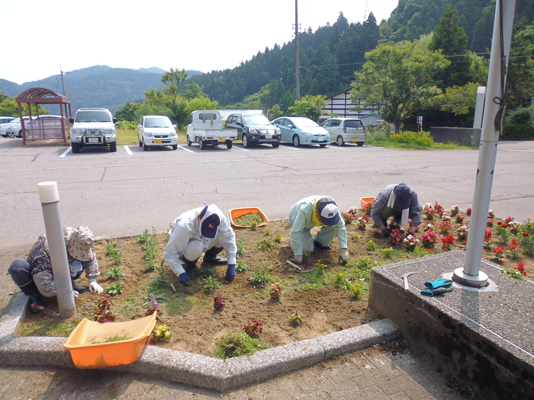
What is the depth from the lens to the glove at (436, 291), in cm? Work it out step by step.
Edge pixels: (420, 293), (452, 289)
Physical size across the line of sight ≈ 23.2 cm
Size in the image = √((452 − 420)² + (293 − 289)²) = 32 px
Focal length ≈ 370 px
Depth = focal length × physical size ÷ size in the image = 370 × 23.2 ÷ 32 = 268.2 cm
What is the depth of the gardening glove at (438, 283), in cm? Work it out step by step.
Edge pixels: (424, 285), (452, 281)
Physical size across the line of sight ≈ 22.0 cm
Size in the image = √((452 − 424)² + (285 − 281)²) = 28 px
Depth = focal length × physical size ÷ size in the image = 370 × 22.0 ÷ 28 = 290.7 cm
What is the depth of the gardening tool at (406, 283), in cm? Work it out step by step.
Edge pixels: (415, 271), (405, 292)
Physical size across the line of sight ≈ 17.3 cm
Size in the image = √((415 − 405)² + (292 − 271)²) = 23 px
Depth = focal length × physical size ÷ size in the image = 370 × 17.3 ÷ 23 = 278.3 cm
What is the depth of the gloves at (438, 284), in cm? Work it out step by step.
Edge pixels: (425, 285), (452, 281)
Physical size across the line of sight ≈ 21.9 cm
Size in the image = √((452 − 425)² + (285 − 281)²) = 27 px
Depth = focal length × physical size ÷ size in the image = 370 × 21.9 ÷ 27 = 300.1 cm
